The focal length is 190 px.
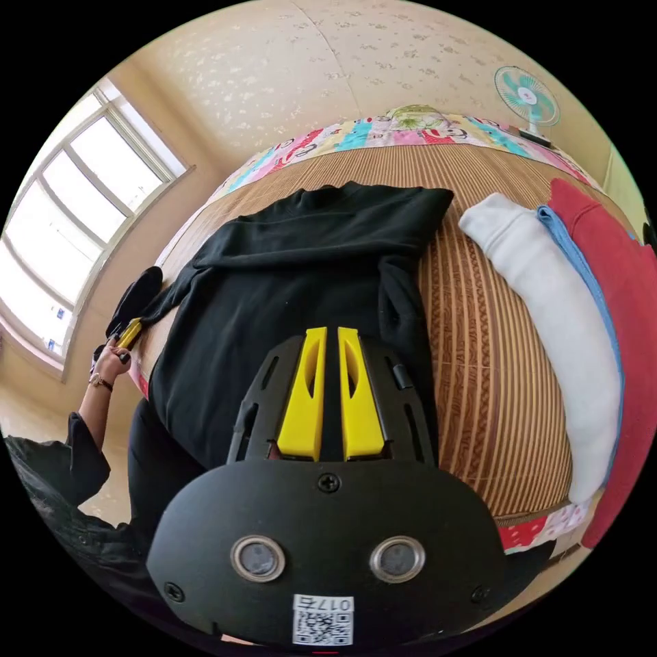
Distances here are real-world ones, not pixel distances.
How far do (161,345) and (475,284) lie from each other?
57.9 centimetres

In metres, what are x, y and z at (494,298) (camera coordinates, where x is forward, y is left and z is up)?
(0.154, -0.177, 0.038)

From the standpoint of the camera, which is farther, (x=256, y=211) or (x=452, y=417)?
(x=256, y=211)

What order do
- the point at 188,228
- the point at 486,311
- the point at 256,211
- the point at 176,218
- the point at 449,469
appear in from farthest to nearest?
the point at 176,218 → the point at 188,228 → the point at 256,211 → the point at 486,311 → the point at 449,469

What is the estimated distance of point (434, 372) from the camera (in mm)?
151

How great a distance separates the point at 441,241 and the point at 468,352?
0.150 metres

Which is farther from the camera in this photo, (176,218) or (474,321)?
(176,218)

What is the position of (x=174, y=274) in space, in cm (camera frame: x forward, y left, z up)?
(50.5, 51.3, 19.8)

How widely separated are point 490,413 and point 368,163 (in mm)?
583

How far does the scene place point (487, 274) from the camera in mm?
166

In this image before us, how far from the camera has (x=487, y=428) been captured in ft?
0.370

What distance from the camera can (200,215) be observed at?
0.745 metres

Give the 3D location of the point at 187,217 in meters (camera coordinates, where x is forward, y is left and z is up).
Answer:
(1.110, 1.115, 0.924)

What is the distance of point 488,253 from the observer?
0.156 metres

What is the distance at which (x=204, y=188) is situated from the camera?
115.4 centimetres

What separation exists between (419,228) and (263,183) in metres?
0.669

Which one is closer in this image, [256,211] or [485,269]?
[485,269]

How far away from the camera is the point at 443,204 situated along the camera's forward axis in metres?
0.202

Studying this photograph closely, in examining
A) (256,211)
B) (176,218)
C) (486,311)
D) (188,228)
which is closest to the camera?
(486,311)

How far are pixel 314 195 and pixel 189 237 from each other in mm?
670

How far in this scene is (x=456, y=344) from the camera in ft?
0.501

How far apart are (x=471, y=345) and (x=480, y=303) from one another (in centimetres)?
5.0

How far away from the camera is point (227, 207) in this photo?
0.596m
